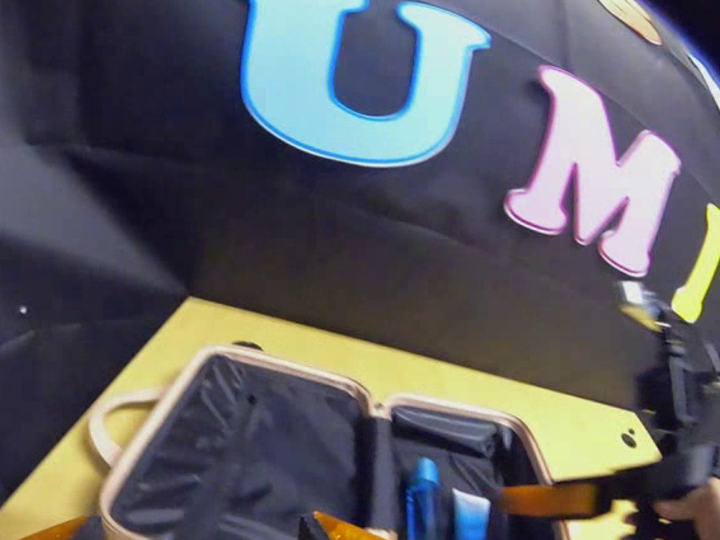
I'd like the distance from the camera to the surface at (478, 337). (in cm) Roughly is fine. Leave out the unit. 73
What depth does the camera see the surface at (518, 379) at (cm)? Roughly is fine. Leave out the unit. 78
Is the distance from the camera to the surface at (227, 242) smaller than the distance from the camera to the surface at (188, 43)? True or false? False.
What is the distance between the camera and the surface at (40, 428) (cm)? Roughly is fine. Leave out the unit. 48
